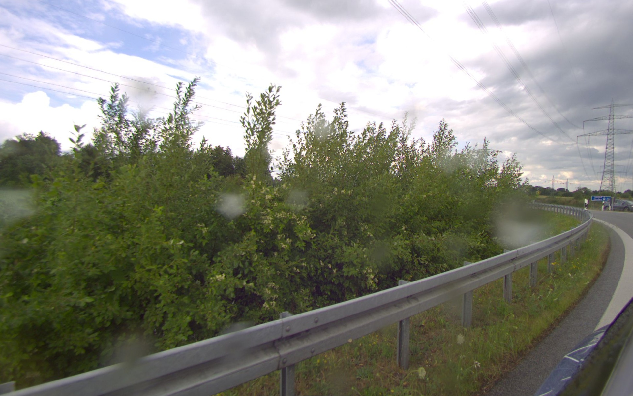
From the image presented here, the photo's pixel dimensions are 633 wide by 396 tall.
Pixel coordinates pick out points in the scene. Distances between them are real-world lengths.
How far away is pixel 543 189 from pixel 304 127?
23.4 ft

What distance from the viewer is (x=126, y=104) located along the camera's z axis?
21.3ft

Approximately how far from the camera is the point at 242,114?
4123 millimetres

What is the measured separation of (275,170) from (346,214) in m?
1.79

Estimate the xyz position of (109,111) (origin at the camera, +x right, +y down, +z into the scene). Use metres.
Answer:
(-3.73, -1.46, 6.01)

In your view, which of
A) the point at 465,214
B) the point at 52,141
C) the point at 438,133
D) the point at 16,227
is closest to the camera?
the point at 16,227

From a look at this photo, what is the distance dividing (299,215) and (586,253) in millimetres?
7584

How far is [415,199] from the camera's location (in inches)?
232

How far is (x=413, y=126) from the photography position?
8.15 meters

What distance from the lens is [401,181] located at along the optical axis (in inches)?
274

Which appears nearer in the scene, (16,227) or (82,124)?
(82,124)

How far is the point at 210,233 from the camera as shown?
399cm

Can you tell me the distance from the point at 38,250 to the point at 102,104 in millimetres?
3737

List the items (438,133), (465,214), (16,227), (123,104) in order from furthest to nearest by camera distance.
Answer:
(438,133), (465,214), (123,104), (16,227)

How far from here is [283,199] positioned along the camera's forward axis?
182 inches

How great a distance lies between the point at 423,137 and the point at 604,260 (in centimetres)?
484

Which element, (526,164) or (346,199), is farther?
(526,164)

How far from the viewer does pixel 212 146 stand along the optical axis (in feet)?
21.1

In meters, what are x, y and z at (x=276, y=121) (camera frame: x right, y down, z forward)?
(-0.46, -0.89, 4.19)

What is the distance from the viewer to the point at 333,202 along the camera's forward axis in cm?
508

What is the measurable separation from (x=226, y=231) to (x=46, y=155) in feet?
12.4

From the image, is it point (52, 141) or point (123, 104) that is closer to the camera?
point (52, 141)

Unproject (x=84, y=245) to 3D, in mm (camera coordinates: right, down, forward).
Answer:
(-2528, 545, 3639)
